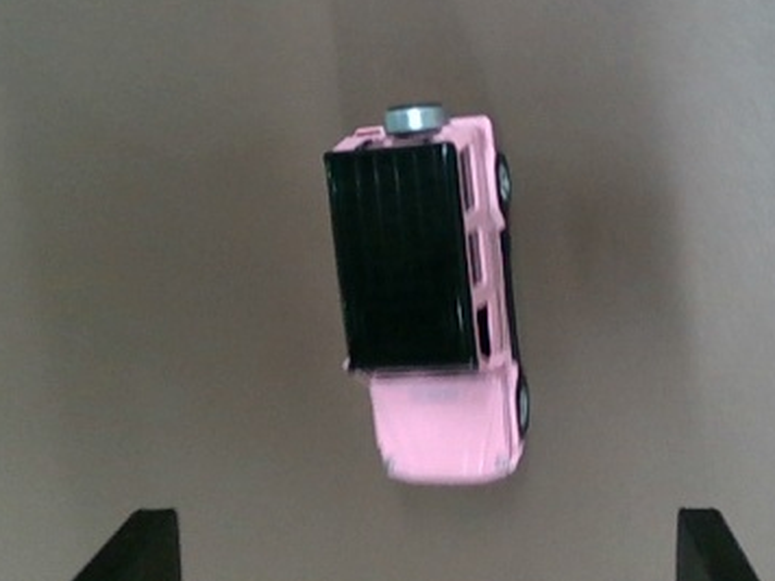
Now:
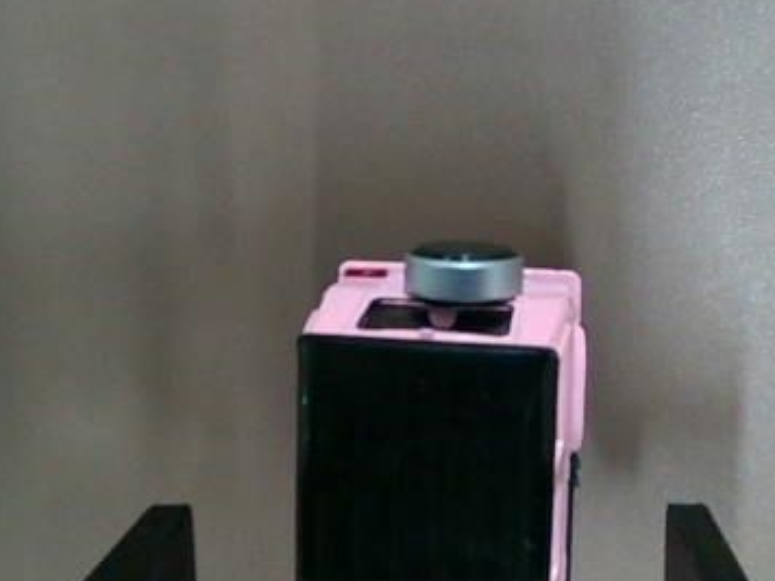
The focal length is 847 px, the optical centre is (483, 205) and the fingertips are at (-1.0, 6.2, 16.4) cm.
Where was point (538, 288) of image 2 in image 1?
[460, 123]
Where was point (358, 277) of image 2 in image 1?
[363, 135]
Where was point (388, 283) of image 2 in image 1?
[378, 134]
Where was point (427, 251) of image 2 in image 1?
[394, 107]
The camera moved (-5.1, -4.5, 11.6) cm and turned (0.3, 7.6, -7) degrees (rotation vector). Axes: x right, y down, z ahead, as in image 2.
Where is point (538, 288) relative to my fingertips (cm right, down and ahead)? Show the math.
Match in image 1: (460, 123)
Lens distortion: small
Corrected for the turn = (460, 123) rotated by (-0.3, -7.6, 7) degrees = (357, 117)
Disparity in x = 357 - 538 = -181 px
Pixels from centre = 357 - 483 = -126 px
Depth = (focal length * move right - pixels from centre * move ahead) / disparity = (847 * (-5.1) - (-126) * 11.6) / (-181) = (-4319.7 - (-1461.6)) / (-181) = -2858.1 / (-181) = 15.8 cm
Right of the camera = (x - centre x) * depth / focal length = (538 - 483) * 15.8 / 847 = 1.0 cm
Down from the camera = (y - centre y) * depth / focal length = (288 - 205) * 15.8 / 847 = 1.5 cm
Offset = (right, down, depth) - fingertips = (1.0, 1.5, 15.8) - (-1.0, 6.2, 16.4) = (2.0, -4.7, -0.6) cm
Between the fingers? no
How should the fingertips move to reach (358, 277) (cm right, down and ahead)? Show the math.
Match in image 1: (363, 135)
Lens distortion: small
Corrected for the turn = (363, 135) rotated by (-0.3, -7.6, 7) degrees = (255, 116)
Disparity in y = 116 - 277 = -161 px
Pixels from centre = 116 - 205 = -89 px
Depth = (focal length * move down - pixels from centre * move ahead) / disparity = (847 * (-4.5) - (-89) * 11.6) / (-161) = (-3811.5 - (-1032.4)) / (-161) = -2779.1 / (-161) = 17.3 cm
Right of the camera = (x - centre x) * depth / focal length = (358 - 483) * 17.3 / 847 = -2.6 cm
Down from the camera = (y - centre y) * depth / focal length = (277 - 205) * 17.3 / 847 = 1.5 cm
Offset = (right, down, depth) - fingertips = (-2.6, 1.5, 17.3) - (-1.0, 6.2, 16.4) = (-1.6, -4.7, 0.9) cm
Between the fingers? no
